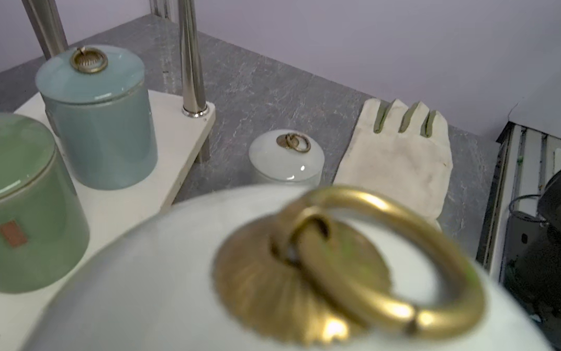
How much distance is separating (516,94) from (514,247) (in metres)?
0.287

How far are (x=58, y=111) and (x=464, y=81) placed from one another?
576mm

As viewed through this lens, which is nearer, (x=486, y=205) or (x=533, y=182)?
(x=486, y=205)

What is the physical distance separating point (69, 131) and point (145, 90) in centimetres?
6.5

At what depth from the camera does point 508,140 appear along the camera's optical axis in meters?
0.599

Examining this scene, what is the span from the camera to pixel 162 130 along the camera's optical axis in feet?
1.247

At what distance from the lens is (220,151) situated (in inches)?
18.36

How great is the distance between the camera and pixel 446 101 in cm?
62.2

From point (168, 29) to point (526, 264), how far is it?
27.42 inches

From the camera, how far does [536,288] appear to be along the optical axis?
330 mm

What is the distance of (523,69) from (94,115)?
589 mm

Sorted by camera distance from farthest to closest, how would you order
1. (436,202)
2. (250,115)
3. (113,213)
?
(250,115) > (436,202) > (113,213)

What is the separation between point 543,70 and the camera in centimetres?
55.1

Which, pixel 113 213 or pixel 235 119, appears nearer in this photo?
pixel 113 213

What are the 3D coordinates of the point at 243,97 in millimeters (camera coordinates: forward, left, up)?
(567, 60, 111)

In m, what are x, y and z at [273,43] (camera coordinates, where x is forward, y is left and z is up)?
(0.696, 0.016, 0.229)

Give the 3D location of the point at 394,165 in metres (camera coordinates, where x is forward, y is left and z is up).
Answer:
(0.471, -0.146, 0.009)

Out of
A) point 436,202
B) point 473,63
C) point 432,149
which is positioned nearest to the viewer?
point 436,202

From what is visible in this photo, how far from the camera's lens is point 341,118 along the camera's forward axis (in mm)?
555

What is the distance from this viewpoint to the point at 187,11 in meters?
0.324

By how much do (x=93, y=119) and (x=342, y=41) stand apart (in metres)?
0.479

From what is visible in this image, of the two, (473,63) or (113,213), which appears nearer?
(113,213)
